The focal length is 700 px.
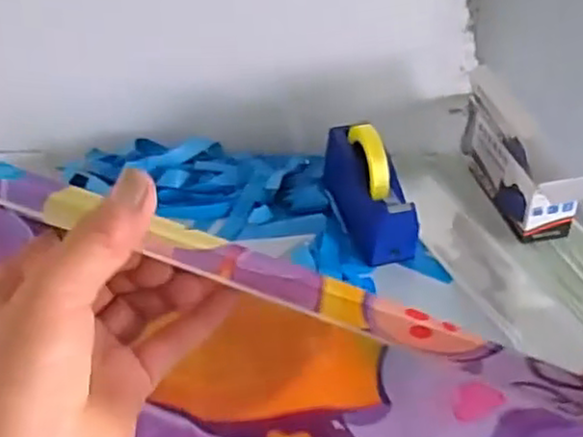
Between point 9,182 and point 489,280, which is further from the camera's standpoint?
point 489,280

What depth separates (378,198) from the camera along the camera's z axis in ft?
3.013

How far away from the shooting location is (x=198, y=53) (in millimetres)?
1090

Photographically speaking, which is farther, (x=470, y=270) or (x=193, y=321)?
(x=470, y=270)

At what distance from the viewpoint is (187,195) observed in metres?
1.021

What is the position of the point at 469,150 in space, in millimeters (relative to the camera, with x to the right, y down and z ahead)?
(292, -111, 1135)

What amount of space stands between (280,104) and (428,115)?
0.773 ft

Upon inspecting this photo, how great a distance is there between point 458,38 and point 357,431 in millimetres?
802

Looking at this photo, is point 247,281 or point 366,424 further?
point 366,424

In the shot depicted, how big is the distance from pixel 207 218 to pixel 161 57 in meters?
0.266

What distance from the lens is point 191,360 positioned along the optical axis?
1.275ft

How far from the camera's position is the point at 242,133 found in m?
1.154

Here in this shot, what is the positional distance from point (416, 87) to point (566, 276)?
0.380m

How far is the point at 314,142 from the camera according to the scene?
1.154 meters

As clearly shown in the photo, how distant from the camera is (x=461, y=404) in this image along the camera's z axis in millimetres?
377

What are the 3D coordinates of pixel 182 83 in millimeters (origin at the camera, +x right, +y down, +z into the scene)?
(-165, -207, 1110)

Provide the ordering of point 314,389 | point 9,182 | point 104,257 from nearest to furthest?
1. point 104,257
2. point 9,182
3. point 314,389

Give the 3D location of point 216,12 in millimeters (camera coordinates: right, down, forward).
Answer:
(-109, -304, 1069)

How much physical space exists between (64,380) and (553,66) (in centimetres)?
141.9

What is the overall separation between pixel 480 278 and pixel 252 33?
50.8cm

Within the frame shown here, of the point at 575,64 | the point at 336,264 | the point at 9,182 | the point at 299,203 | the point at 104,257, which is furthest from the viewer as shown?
the point at 575,64

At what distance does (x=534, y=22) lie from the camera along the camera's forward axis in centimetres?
142.7

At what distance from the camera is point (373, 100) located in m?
1.116
